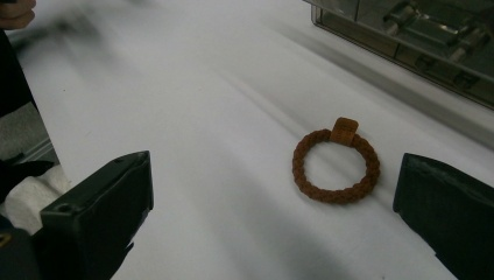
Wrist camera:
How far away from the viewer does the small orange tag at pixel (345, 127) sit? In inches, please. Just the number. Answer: 6.5
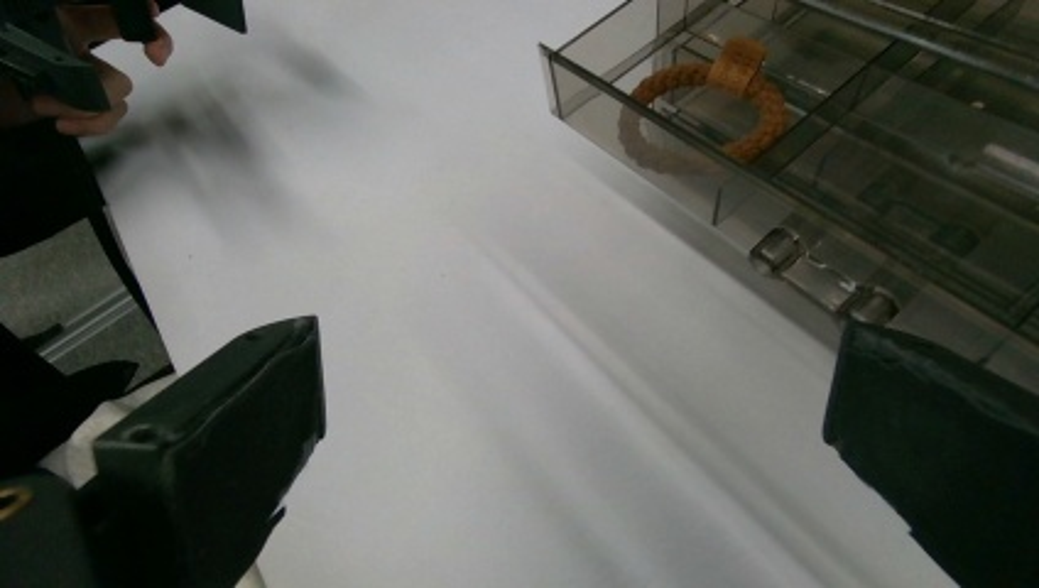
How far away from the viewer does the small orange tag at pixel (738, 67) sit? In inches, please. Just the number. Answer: 7.1
